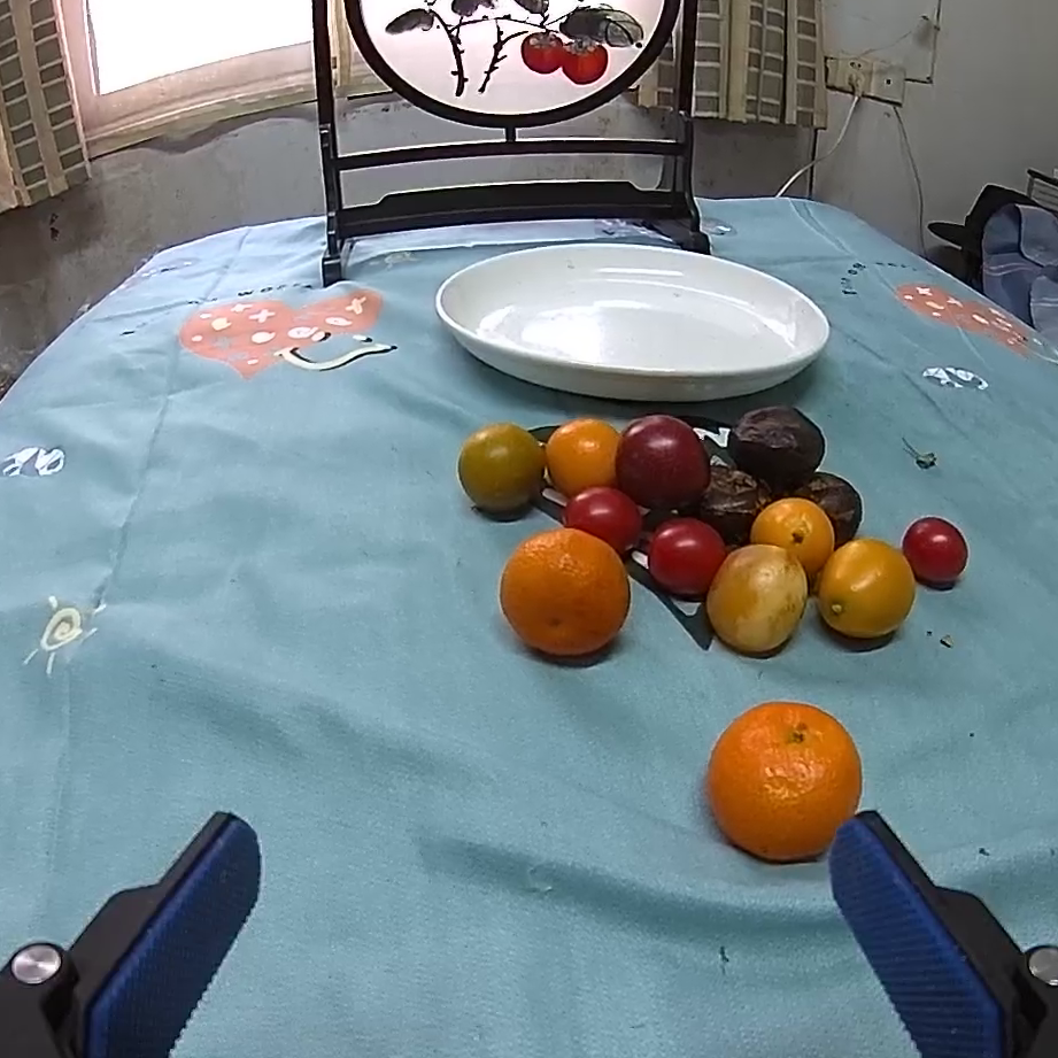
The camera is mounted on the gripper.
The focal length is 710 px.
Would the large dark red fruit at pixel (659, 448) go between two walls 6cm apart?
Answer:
yes
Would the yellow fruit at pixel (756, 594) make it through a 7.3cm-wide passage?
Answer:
yes
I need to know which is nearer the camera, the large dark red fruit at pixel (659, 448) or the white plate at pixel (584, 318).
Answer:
large dark red fruit
